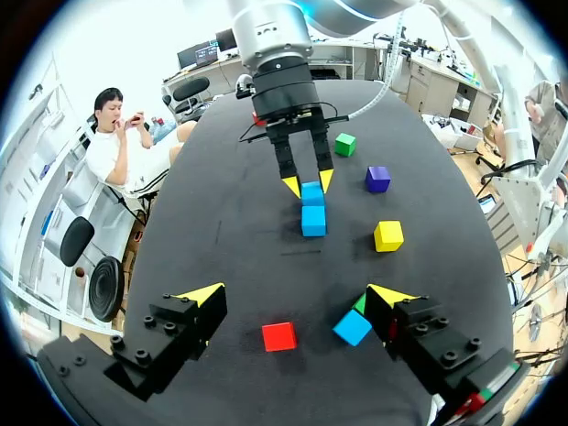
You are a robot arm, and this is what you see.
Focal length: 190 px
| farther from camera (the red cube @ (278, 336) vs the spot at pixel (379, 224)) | The spot at pixel (379, 224) |
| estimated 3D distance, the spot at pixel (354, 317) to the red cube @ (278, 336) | 8.1 centimetres |
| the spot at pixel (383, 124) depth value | 39.9 centimetres |
